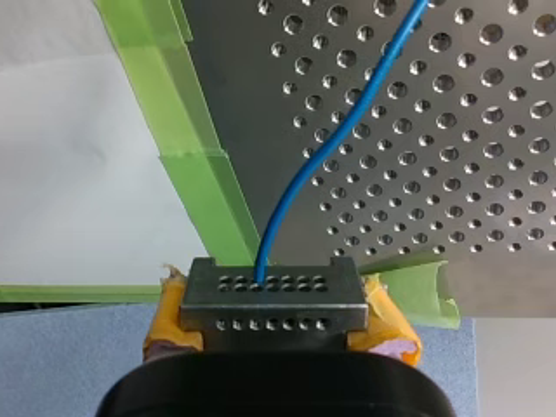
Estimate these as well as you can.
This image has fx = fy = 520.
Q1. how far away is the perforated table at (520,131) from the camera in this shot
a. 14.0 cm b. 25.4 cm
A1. b

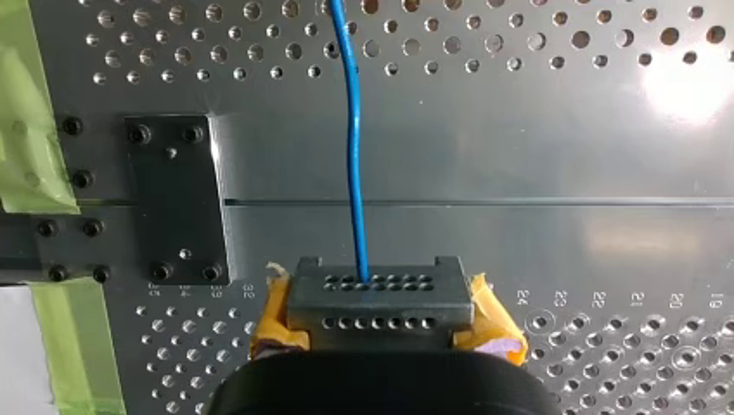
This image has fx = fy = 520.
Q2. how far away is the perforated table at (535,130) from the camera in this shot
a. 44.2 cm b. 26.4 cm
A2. b

